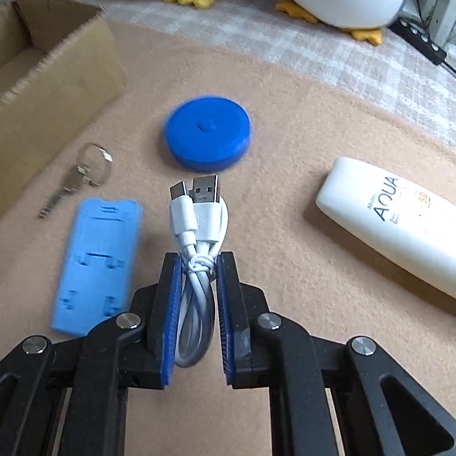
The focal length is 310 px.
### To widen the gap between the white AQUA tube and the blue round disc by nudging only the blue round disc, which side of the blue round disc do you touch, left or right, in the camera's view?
right

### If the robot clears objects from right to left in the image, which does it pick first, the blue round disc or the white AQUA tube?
the white AQUA tube

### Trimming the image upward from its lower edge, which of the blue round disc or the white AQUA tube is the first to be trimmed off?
the white AQUA tube

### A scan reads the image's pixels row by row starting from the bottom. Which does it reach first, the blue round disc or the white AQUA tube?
the white AQUA tube

